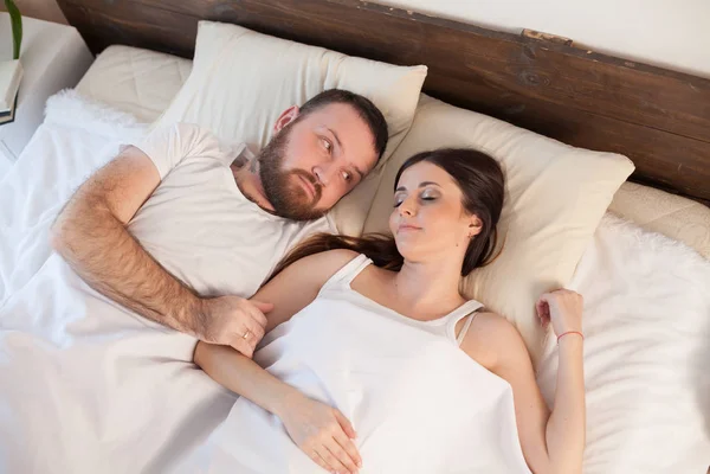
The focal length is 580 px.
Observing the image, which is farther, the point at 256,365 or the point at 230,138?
the point at 230,138

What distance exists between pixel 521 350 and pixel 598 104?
0.70 m

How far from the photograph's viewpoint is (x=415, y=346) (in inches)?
49.1

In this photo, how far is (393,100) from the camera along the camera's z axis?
5.19 ft

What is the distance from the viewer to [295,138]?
147 centimetres

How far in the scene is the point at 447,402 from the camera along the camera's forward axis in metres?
1.22

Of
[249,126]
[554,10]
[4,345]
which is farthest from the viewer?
[249,126]

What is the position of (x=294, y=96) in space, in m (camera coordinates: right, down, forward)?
(-0.18, -0.41, 1.69)

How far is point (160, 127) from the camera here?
160cm

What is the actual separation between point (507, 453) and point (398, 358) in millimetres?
298

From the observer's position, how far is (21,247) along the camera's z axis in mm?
1584

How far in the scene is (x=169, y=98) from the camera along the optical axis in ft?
6.41

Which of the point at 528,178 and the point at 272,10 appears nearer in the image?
the point at 528,178

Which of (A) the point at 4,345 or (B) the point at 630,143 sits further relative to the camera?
(B) the point at 630,143

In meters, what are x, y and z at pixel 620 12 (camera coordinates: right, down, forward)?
(0.62, -0.53, 1.36)

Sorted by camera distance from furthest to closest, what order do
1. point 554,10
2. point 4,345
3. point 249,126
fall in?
1. point 249,126
2. point 554,10
3. point 4,345

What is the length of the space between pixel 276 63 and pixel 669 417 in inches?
53.7

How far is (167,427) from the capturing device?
4.06 feet

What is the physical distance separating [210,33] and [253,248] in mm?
767

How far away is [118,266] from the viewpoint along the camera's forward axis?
4.29 ft

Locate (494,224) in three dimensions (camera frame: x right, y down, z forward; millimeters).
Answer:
(344, -31, 1438)

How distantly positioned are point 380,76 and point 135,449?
110 centimetres

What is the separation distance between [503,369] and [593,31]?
33.4 inches
